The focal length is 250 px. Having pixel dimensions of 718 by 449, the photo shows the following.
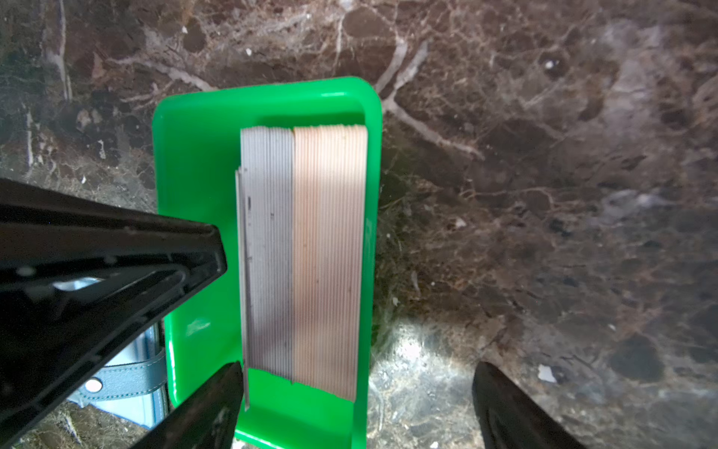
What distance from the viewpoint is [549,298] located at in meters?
0.101

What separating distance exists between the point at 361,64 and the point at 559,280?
0.119 m

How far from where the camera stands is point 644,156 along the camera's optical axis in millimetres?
87

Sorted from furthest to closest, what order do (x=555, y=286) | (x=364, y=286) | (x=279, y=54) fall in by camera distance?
(x=279, y=54) → (x=555, y=286) → (x=364, y=286)

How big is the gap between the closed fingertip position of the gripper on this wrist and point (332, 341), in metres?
0.020

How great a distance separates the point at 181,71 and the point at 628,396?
258 mm

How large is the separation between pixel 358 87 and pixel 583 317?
11.6 cm

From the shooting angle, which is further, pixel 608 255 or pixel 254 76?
pixel 254 76

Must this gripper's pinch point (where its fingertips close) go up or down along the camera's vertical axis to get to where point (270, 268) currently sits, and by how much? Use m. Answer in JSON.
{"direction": "up", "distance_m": 0.039}

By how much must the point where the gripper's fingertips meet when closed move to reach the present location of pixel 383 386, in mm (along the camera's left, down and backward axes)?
(-15, 23, -34)

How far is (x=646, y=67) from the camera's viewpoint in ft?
0.278

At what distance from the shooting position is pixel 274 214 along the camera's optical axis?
0.087 metres

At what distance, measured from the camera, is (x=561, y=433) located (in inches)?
2.44

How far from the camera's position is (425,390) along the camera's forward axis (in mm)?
122

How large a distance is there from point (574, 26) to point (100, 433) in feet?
1.315

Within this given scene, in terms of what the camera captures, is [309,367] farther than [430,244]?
No

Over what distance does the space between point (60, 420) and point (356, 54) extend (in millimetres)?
390

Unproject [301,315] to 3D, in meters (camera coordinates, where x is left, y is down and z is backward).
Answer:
(0.019, 0.027, -0.087)

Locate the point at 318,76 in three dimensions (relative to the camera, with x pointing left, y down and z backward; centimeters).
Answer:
(1.8, -7.0, -12.0)

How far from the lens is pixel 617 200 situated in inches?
3.59

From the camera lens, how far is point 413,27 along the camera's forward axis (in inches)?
4.14

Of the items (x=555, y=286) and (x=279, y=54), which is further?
(x=279, y=54)

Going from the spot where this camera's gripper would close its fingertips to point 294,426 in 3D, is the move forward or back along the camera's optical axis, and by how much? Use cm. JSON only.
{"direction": "forward", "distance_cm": 1.7}

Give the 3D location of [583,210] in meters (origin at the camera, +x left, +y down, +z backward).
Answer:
(-0.085, -0.008, -0.095)

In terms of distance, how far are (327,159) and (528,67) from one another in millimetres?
84

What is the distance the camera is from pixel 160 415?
0.590 ft

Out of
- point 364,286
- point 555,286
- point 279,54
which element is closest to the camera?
point 364,286
